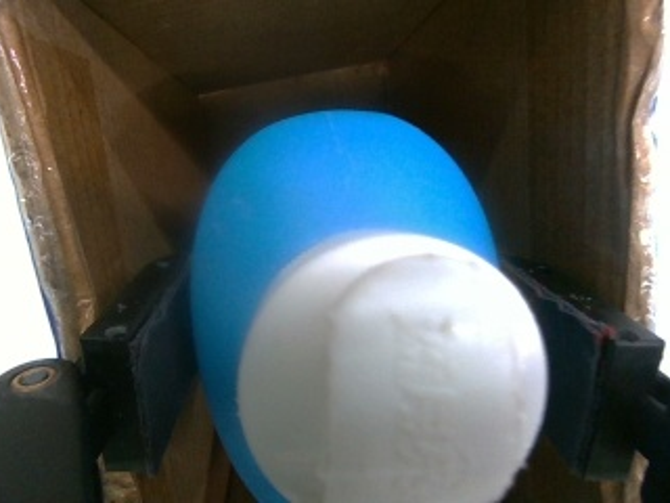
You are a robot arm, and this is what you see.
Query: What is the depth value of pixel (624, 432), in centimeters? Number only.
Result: 7.1
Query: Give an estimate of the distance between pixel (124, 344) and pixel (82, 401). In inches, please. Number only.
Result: 0.4
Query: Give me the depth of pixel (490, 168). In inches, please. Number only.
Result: 4.8
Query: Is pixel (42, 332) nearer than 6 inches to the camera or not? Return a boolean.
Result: False
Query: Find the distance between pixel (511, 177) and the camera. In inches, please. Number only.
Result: 4.5
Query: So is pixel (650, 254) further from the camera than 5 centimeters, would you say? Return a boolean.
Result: True
